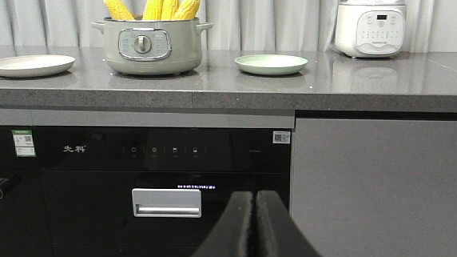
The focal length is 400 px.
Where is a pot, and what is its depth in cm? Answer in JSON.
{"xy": [141, 47], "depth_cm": 91.2}
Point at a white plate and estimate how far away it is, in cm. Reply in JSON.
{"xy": [27, 70], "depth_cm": 92.5}
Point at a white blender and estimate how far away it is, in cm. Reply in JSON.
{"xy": [371, 11], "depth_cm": 120.2}
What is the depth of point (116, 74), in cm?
101.0
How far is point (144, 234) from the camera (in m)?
0.987
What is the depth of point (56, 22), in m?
1.443
